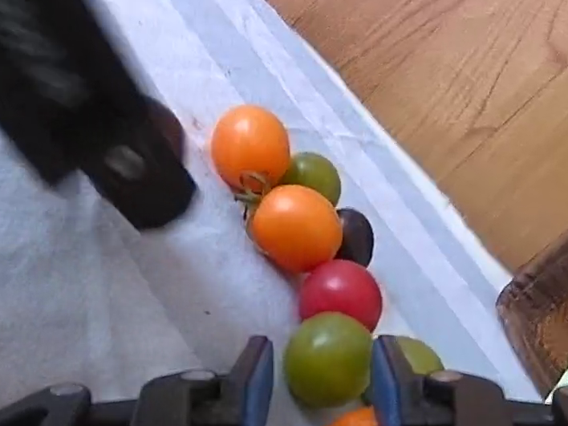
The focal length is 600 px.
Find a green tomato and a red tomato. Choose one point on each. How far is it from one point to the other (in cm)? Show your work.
Green tomato: at (326, 354), depth ≈ 15.4 cm
Red tomato: at (339, 286), depth ≈ 19.5 cm
Offset in the image plane ≈ 1.4 cm
Depth offset = 19.5 - 15.4 = 4.1 cm
Straight-line distance = √(offset in the image plane² + depth offset²) = √(1.4² + 4.1²) = 4.3 cm
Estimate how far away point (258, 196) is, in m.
0.220
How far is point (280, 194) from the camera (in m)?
0.211
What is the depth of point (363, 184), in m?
0.349
